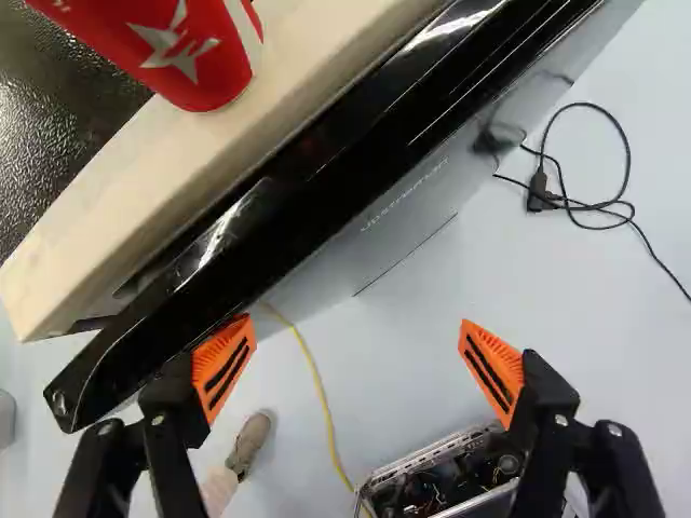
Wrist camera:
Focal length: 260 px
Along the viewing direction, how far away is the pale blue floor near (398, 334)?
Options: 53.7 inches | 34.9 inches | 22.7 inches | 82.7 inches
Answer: 34.9 inches
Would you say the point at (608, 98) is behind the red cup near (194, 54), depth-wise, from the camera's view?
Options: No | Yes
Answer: Yes
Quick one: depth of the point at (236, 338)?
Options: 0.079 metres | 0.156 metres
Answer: 0.156 metres
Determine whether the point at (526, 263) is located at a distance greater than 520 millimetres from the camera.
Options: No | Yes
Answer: Yes
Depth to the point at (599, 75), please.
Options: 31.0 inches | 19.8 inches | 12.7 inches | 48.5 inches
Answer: 31.0 inches
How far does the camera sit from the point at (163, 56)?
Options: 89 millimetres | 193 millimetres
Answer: 89 millimetres
